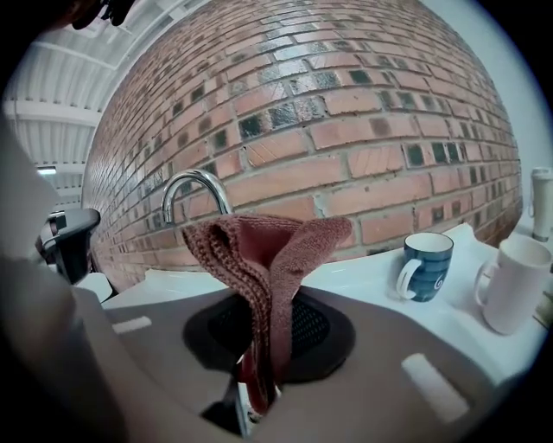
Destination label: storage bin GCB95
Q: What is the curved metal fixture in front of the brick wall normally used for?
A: Dispensing water
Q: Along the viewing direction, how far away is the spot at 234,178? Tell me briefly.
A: The spot at 234,178 appears at a camera distance of 25.0 centimeters.
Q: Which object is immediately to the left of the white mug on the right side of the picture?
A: A blue mug
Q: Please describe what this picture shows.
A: A gripper holds a reddish-brown cloth in front of a brick wall, with a curved chrome faucet behind it and mugs on a white surface to the right.
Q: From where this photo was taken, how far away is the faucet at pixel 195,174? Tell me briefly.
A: Measured from the camera, the faucet at pixel 195,174 is 17.2 centimeters away.
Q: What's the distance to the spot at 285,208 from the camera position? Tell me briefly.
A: The z-distance from the camera to the spot at 285,208 is 23.9 centimeters.
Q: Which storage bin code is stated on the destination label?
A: GCB95
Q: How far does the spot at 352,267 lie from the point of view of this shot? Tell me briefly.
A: Relative to the camera, the spot at 352,267 sits at a depth of 21.4 centimeters.
